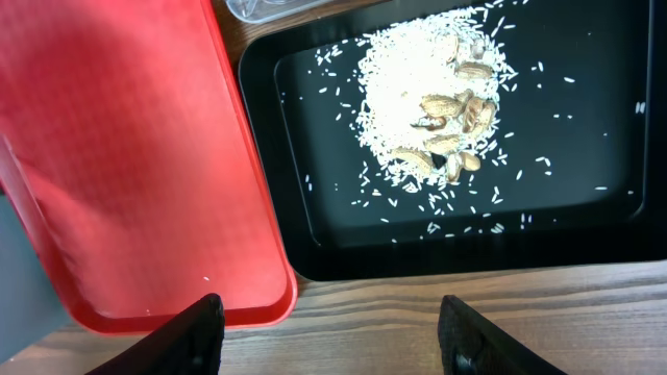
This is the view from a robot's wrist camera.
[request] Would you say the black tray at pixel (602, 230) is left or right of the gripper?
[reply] For the black tray at pixel (602, 230), it's right.
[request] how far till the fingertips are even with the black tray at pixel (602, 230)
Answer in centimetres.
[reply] It's 13.6 cm.
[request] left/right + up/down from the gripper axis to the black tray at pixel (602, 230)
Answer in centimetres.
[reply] Go 19.6 cm right and 5.8 cm down.
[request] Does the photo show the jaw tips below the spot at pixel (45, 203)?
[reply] Yes.
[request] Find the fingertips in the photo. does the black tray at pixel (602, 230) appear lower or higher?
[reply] The black tray at pixel (602, 230) is higher in the photo.
